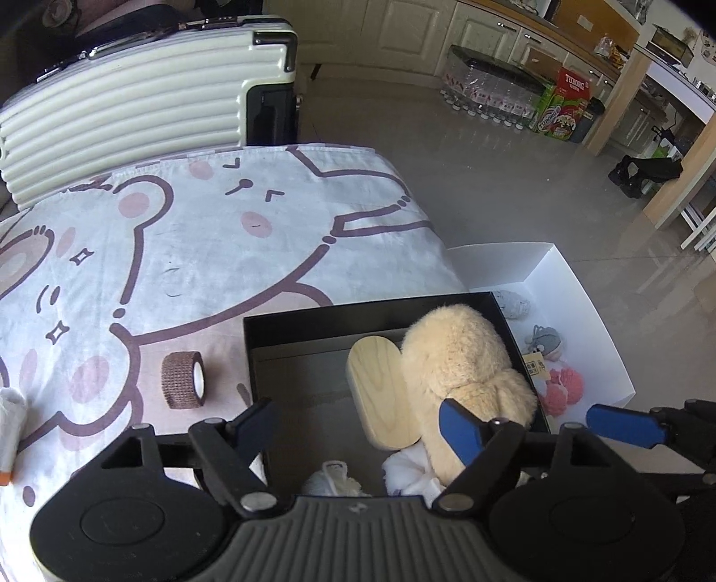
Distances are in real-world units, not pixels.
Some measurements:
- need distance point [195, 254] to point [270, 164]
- About 17.0 cm.
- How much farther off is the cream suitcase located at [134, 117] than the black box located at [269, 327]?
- About 6.9 cm.
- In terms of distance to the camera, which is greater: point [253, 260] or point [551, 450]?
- Point [253, 260].
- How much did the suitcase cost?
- Can't tell from the photo.
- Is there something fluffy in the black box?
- Yes, a fluffy beige item is in the black box.
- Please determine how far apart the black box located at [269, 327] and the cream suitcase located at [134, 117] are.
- About 37.1 cm.
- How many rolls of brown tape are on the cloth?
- There is one roll of brown tape on the cloth.
